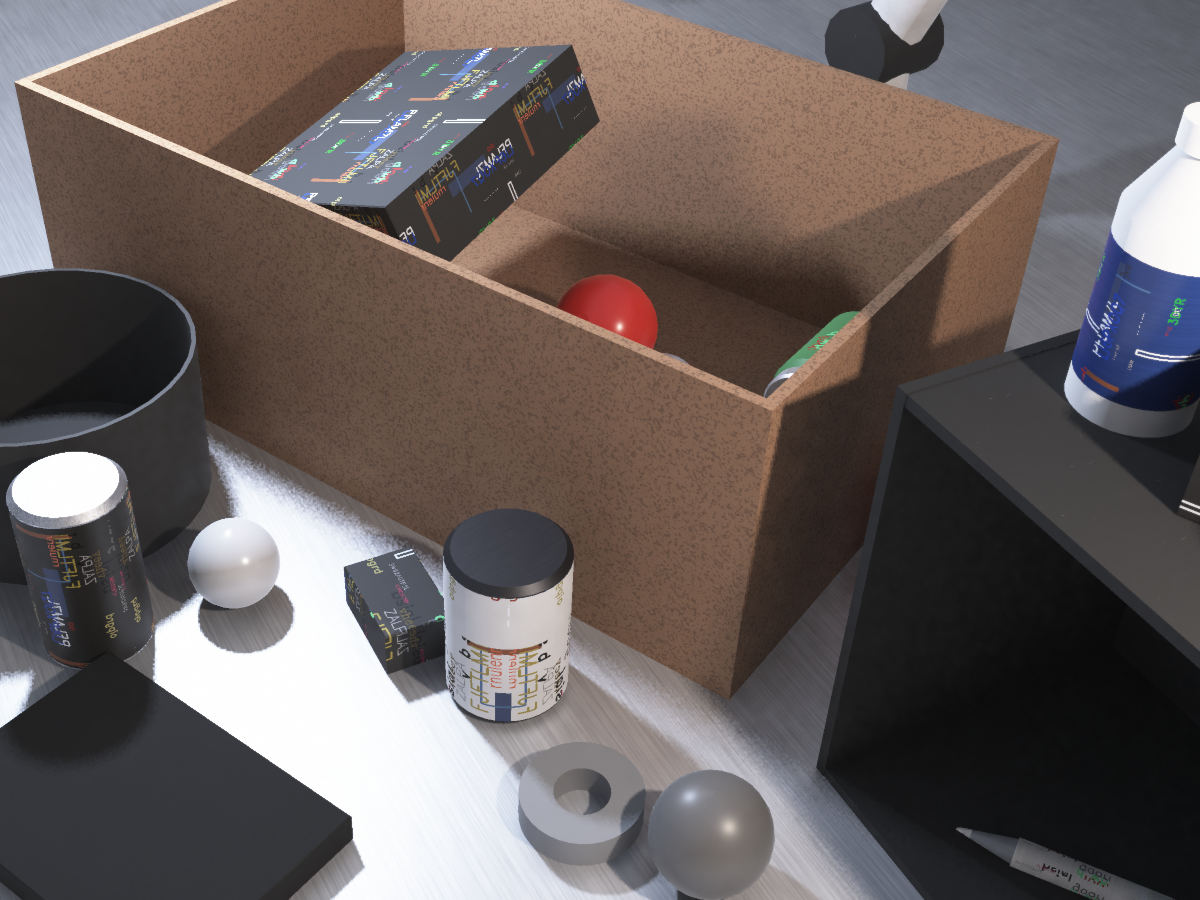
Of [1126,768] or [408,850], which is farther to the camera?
[1126,768]

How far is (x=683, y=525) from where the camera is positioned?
0.85m

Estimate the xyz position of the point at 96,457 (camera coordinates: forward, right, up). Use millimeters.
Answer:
(863, -292, -4)

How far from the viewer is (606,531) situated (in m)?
0.89

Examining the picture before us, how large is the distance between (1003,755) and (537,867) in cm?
28.2

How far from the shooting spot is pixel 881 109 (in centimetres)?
108.9

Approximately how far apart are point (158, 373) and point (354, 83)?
0.37m

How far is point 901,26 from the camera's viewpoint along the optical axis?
119.9 cm

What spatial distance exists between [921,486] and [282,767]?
1.287 ft

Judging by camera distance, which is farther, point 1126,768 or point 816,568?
point 816,568

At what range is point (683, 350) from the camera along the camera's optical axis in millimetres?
1187

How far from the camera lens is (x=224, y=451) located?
106.5 centimetres

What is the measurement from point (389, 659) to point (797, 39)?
105.2 cm

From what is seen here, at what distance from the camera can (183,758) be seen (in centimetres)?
82.2

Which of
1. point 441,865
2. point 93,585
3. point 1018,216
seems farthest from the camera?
point 1018,216

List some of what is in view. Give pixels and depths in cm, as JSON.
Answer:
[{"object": "ball", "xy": [711, 834], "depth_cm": 75.1}]

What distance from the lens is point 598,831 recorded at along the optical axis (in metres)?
0.80

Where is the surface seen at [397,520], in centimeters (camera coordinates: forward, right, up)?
(101.3, -13.8, -4.8)
